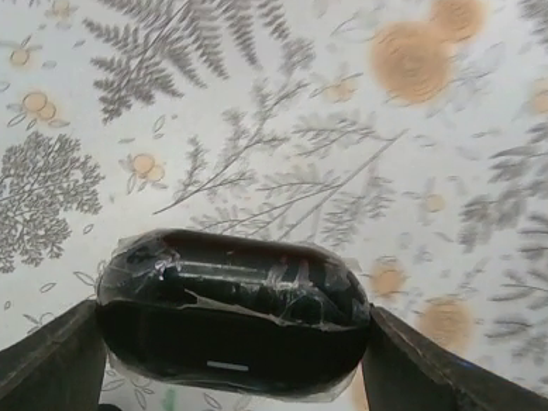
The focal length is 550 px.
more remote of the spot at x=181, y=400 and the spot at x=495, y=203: The spot at x=495, y=203.
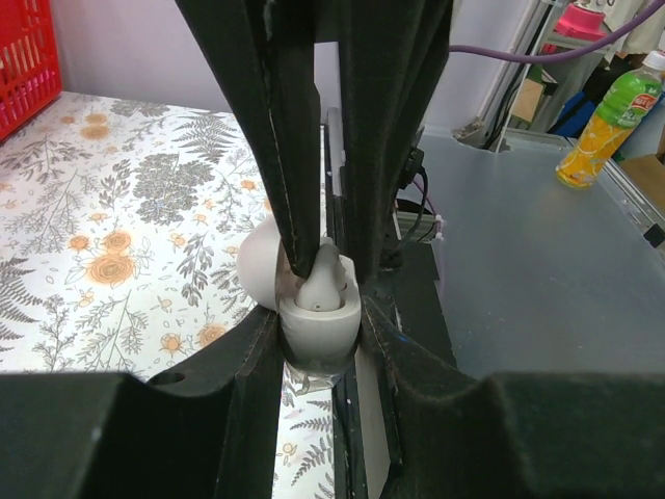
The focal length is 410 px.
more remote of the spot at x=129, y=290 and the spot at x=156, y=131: The spot at x=156, y=131.
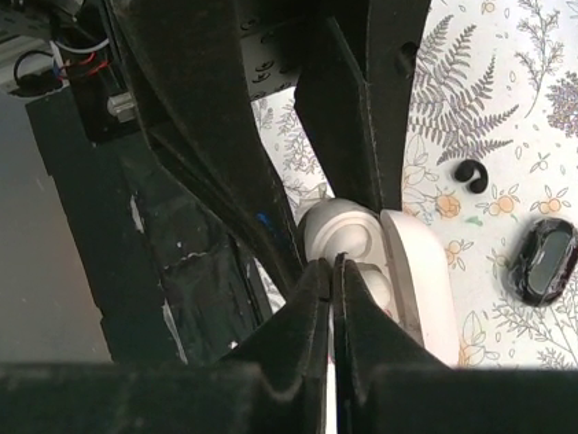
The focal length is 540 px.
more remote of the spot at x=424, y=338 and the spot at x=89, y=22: The spot at x=89, y=22.
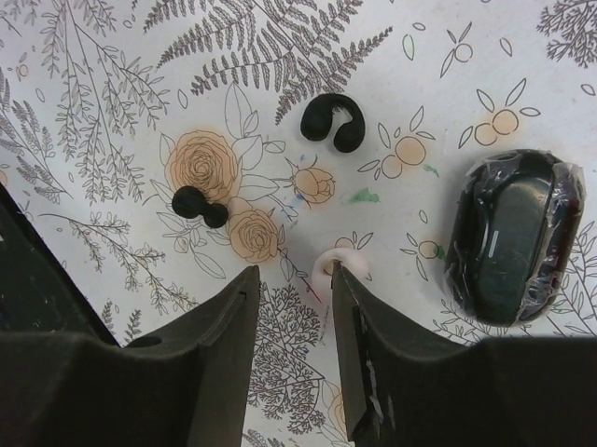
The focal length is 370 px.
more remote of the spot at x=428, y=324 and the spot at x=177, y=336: The spot at x=428, y=324.
